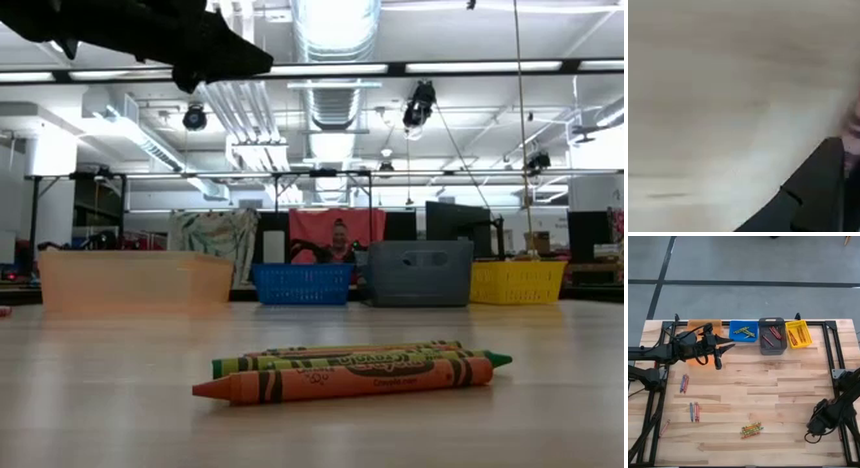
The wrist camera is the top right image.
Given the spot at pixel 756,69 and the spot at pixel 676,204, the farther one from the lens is the spot at pixel 676,204.
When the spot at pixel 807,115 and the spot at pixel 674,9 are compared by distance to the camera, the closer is the spot at pixel 674,9.
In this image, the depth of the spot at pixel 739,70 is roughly 93 mm.
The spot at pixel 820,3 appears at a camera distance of 85 mm.
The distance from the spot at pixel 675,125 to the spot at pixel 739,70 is 20 mm.
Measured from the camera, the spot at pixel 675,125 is 99 mm away.
